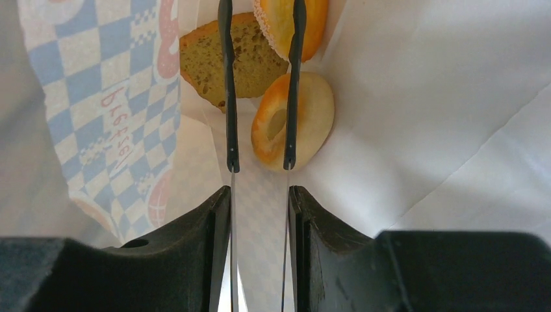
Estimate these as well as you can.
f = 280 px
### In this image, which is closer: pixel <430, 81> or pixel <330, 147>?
Pixel <430, 81>

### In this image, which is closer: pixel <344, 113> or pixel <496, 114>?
Pixel <496, 114>

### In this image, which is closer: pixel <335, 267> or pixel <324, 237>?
Pixel <335, 267>

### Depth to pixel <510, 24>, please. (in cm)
Roughly 13.5 cm

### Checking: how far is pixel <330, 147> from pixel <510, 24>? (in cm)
Roughly 14.7 cm

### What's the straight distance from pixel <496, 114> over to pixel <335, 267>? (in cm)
Roughly 14.4 cm

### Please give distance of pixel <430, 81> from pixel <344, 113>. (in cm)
Roughly 7.5 cm

